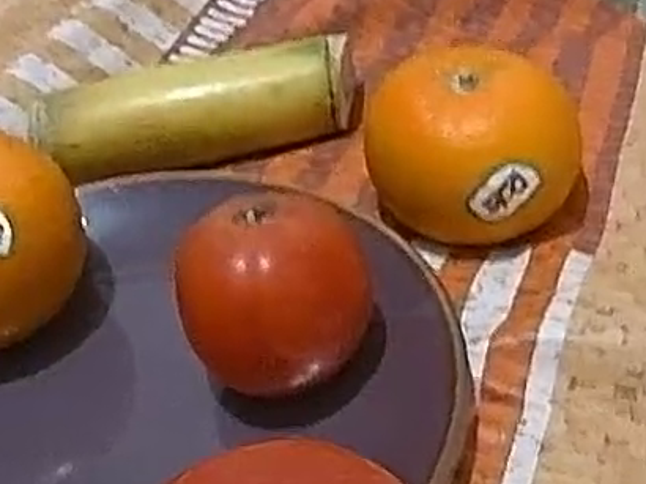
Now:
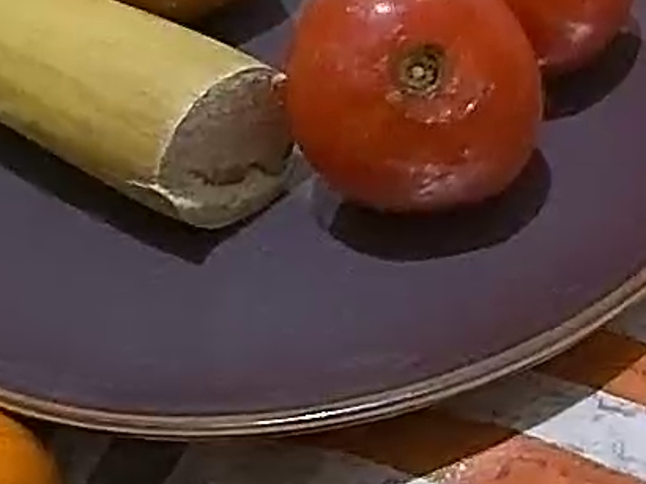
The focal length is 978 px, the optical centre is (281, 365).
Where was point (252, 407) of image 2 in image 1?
out of view
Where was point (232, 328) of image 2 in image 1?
out of view
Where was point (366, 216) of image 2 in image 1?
out of view
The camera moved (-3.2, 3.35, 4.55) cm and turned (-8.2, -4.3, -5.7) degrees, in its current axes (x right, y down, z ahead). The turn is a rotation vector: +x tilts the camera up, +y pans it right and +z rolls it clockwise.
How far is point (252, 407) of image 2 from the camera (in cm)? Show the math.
Match in image 1: out of view, so can't triangulate
Estimated depth ~ 14.0 cm
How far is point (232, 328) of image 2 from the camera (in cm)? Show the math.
Match in image 1: out of view, so can't triangulate
Estimated depth ~ 17.0 cm
